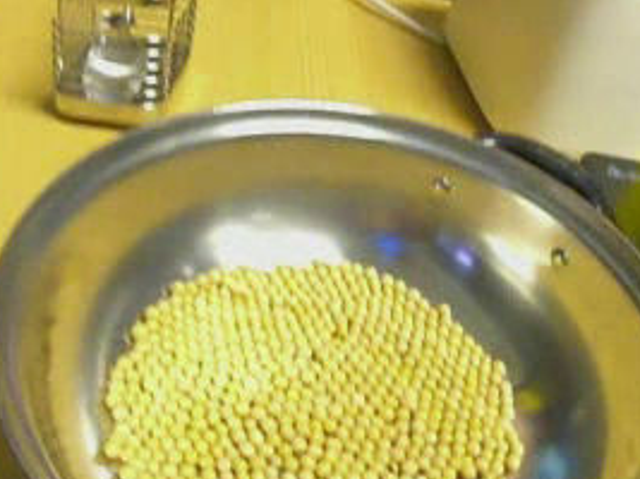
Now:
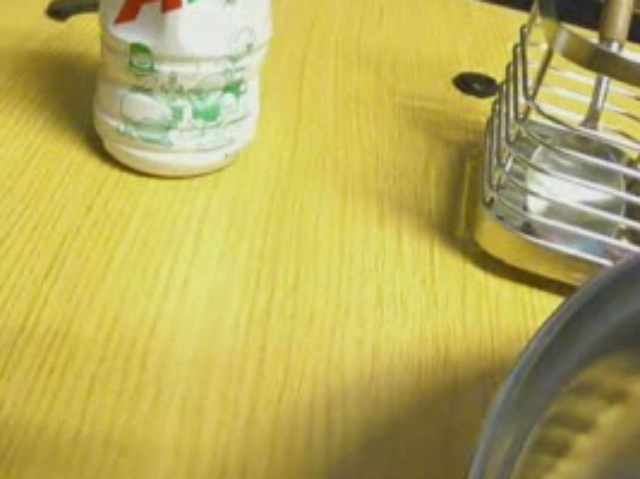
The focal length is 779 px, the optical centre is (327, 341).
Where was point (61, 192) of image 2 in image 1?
out of view
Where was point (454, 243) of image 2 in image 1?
[53, 113]
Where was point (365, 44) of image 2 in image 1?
[43, 7]
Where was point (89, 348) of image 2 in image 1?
out of view
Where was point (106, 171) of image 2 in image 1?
out of view
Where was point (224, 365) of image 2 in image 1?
out of view
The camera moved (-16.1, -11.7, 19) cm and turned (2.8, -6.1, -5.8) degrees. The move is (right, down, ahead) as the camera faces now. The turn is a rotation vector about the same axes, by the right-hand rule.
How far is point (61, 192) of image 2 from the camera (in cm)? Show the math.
In image 1: out of view, so can't triangulate
Depth by eye ≈ 25.3 cm
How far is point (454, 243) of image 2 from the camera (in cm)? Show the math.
In image 1: (53, 113)
Lens distortion: too large to triangulate
Depth by eye ≈ 27.9 cm
